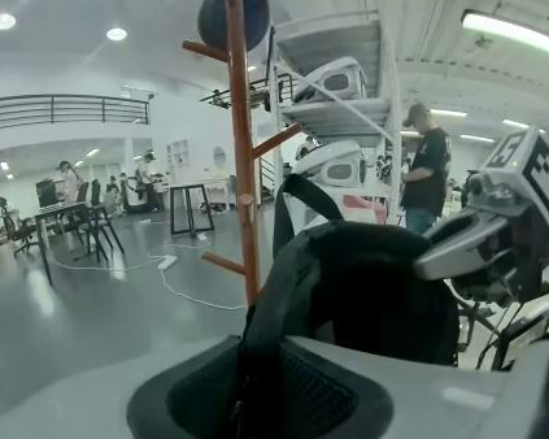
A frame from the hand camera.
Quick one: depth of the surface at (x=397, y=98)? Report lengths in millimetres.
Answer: Around 721 mm
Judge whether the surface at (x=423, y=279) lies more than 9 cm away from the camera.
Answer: Yes
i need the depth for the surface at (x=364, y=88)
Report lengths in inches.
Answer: Around 35.6 in
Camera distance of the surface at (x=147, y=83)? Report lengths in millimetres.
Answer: Around 4858 mm
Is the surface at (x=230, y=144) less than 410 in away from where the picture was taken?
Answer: Yes
